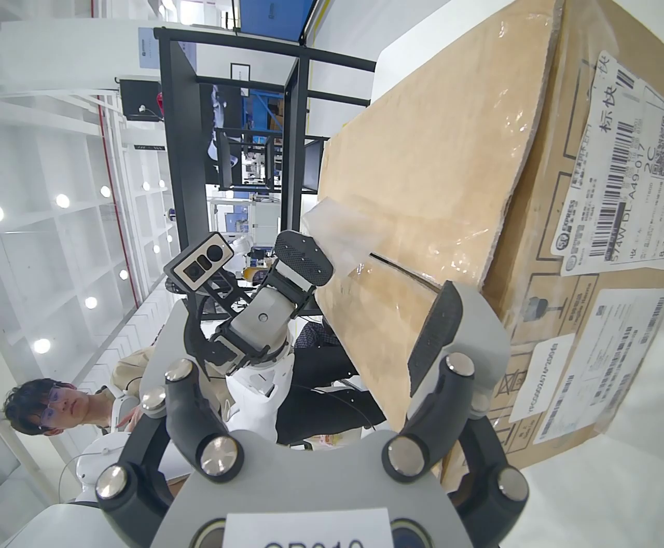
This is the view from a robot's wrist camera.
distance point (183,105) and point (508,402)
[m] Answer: Approx. 0.921 m.
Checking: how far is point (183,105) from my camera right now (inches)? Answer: Approx. 26.4 in.
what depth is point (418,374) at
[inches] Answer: Approx. 3.2 in.
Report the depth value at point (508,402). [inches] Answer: Approx. 4.9 in.
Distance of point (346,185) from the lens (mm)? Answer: Approx. 255 mm.
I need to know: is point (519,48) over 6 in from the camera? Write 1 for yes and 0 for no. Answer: 0
